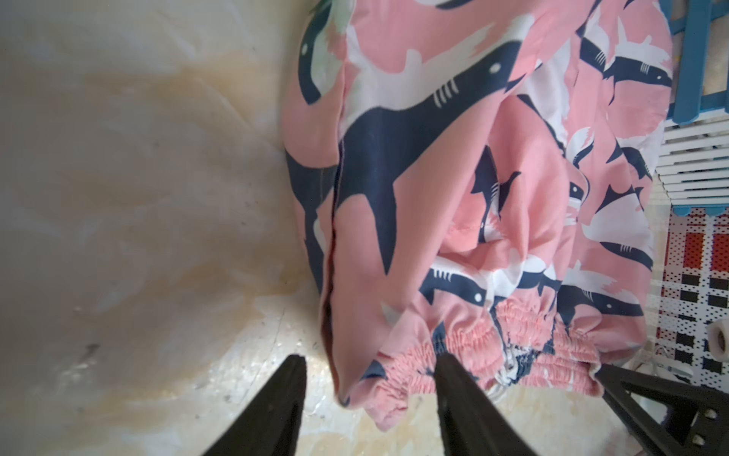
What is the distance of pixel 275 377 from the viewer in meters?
0.081

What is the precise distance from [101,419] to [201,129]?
4.48 inches

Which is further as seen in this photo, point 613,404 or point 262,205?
point 613,404

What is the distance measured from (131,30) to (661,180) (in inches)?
28.09

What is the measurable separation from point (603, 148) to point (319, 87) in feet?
1.025

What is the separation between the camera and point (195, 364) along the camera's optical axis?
0.371ft

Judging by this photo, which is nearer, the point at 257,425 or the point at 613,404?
the point at 257,425

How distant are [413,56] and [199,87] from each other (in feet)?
0.301

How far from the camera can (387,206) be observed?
98mm

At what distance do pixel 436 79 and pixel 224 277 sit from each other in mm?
121

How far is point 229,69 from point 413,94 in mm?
84

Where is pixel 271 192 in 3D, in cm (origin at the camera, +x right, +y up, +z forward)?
(-4.7, 1.5, 12.7)

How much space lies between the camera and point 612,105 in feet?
0.876

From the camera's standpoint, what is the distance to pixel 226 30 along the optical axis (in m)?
0.114

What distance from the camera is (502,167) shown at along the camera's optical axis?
0.525ft

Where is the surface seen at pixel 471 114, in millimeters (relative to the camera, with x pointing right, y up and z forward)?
(38, 37, 93)

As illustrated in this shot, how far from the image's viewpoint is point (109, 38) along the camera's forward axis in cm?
9.5

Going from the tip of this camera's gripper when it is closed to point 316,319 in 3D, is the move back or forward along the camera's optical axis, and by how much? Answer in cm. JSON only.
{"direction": "forward", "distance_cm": 4.6}

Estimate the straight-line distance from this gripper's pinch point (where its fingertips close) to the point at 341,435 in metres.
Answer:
0.089

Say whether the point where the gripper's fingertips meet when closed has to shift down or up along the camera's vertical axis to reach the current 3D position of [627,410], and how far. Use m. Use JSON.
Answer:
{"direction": "down", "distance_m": 0.101}

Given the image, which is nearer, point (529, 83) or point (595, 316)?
point (529, 83)

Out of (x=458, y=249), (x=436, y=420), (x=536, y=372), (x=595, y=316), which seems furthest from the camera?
(x=595, y=316)

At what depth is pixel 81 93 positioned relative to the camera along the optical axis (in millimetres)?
92

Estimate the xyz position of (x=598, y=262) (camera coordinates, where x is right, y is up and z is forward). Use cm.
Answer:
(24.7, -3.7, 27.2)

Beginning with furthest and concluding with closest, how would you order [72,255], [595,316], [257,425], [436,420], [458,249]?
[595,316], [436,420], [458,249], [72,255], [257,425]

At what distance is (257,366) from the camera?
12.6 centimetres

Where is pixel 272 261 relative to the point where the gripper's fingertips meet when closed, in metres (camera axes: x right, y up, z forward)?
(-0.048, 0.033, 0.033)
